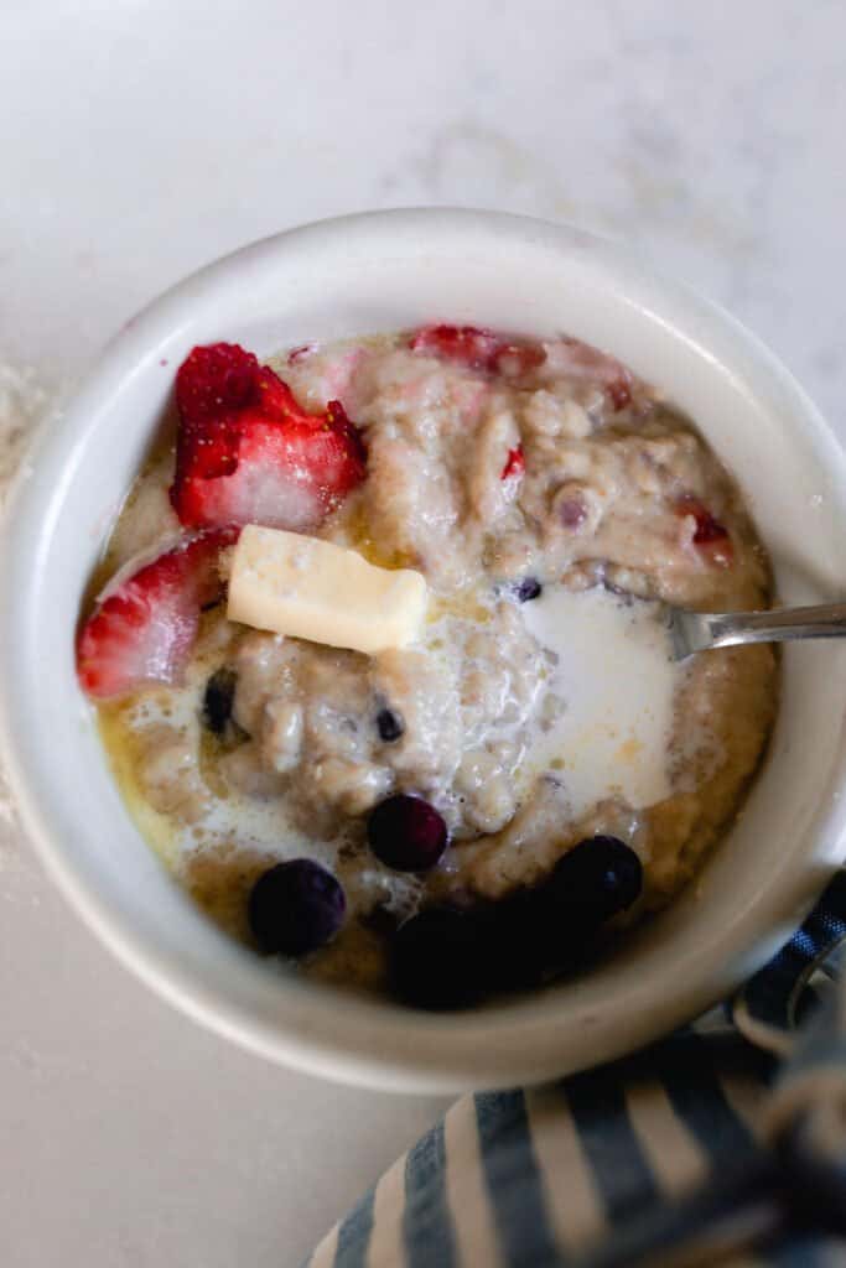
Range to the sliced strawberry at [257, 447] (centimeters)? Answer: 30.3cm.
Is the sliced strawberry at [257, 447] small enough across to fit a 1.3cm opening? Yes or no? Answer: No.
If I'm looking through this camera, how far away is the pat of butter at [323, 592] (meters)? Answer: 0.295m.
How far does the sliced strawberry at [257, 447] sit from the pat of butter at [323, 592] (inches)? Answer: 1.0in.
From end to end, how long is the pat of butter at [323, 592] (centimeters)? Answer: 2.8cm.
